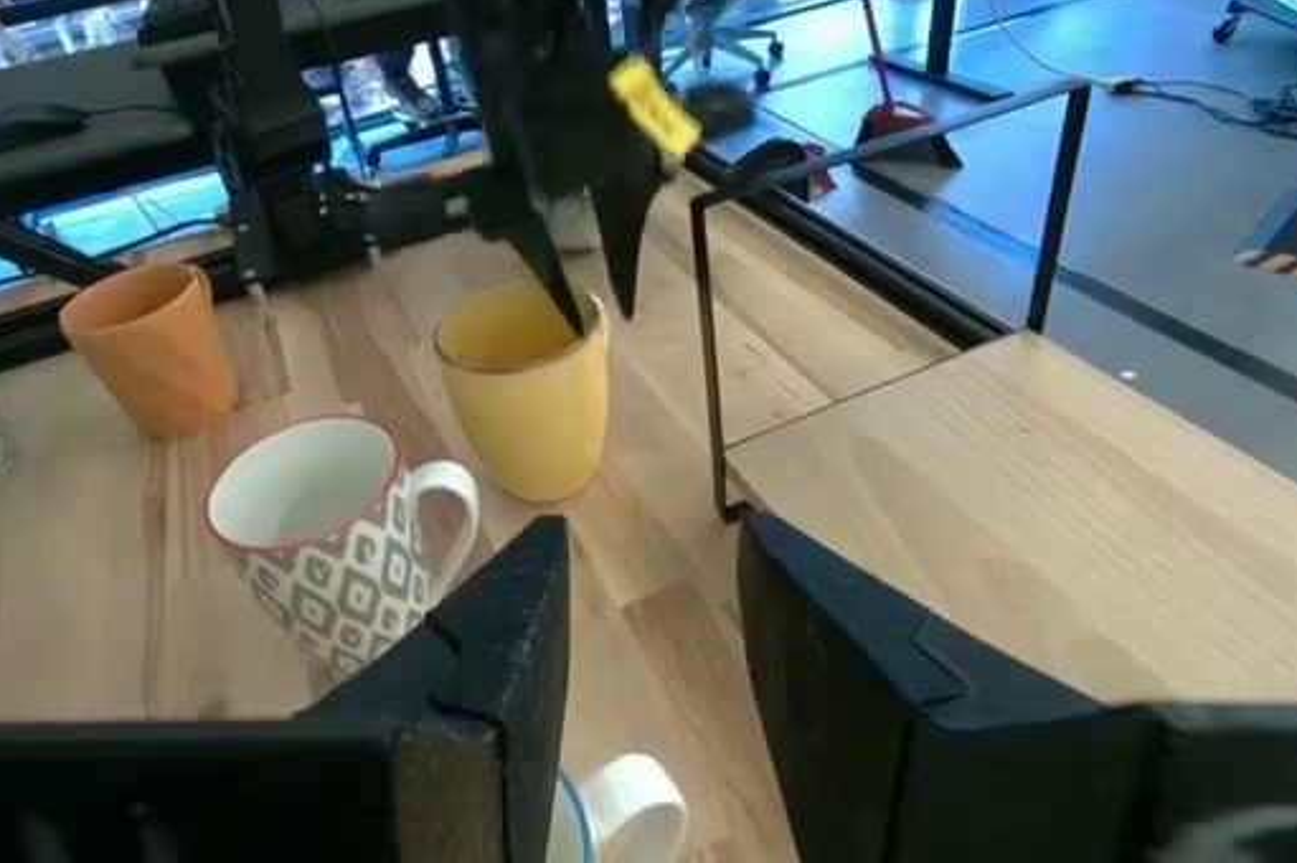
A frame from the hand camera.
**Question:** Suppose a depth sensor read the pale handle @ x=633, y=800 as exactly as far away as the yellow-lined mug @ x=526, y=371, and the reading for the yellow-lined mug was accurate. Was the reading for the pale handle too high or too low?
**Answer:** Too high.

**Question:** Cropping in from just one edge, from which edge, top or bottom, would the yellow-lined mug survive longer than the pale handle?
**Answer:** Bottom.

